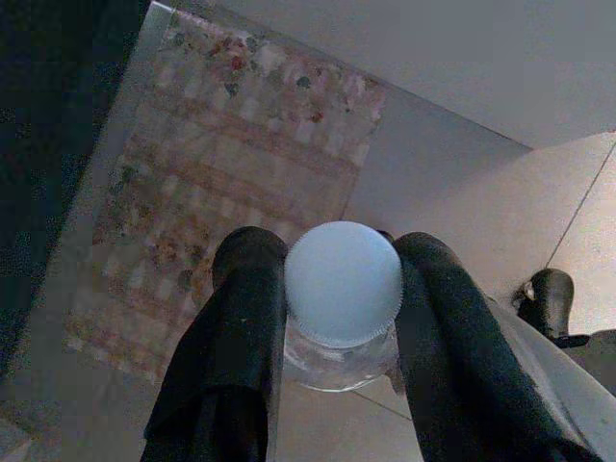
need width of the white cap located at (343,269)
In centimeters, please.
Something like 2.5 centimeters.
Of the white cap located at (343,269) and the patterned rug located at (253,130), which lies nearer to the camera?
The nearer one is the white cap.
Work out how far the patterned rug located at (253,130) is from the white cap located at (343,269). In centimeters, please.
My estimate is 58.3 centimeters.
